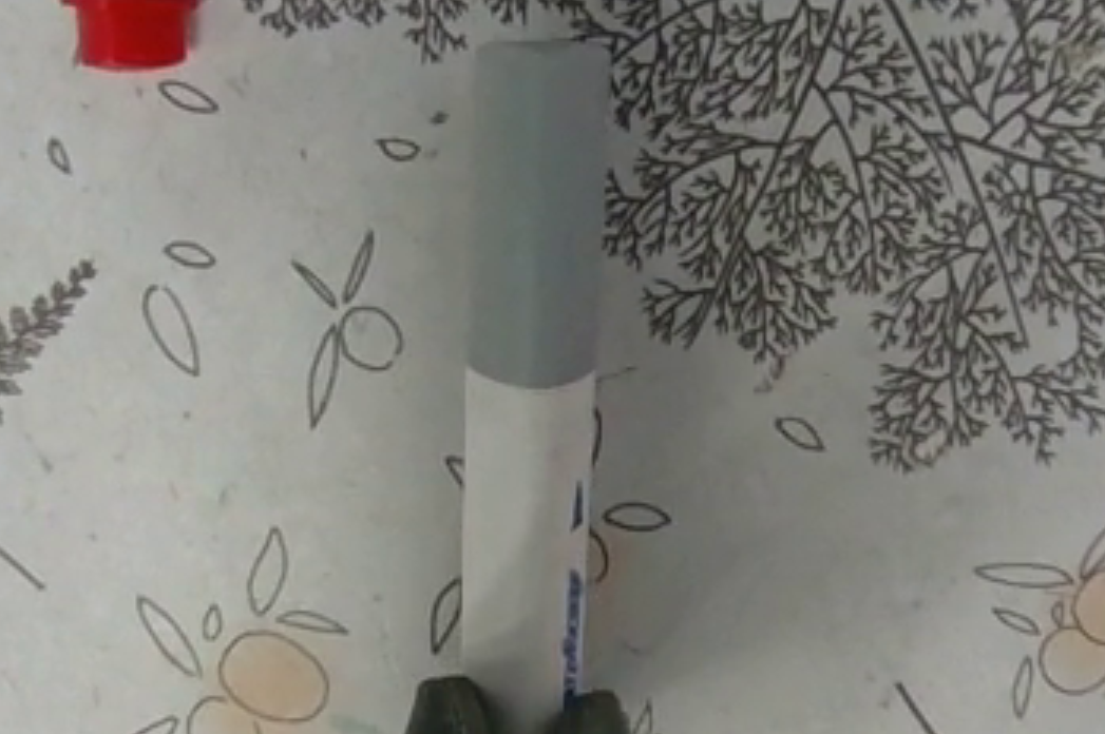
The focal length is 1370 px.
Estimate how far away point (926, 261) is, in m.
0.14
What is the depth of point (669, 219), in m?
0.14
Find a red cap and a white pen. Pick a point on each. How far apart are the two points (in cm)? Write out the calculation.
Red cap: at (128, 20), depth ≈ 12.5 cm
White pen: at (539, 169), depth ≈ 12.3 cm
Gap across the image ≈ 4.1 cm
Depth gap = 12.5 − 12.3 = 0.2 cm
Total distance = √(gap across the image² + depth gap²) = √(4.1² + 0.2²) = 4.1 cm
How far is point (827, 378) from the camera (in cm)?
14.2
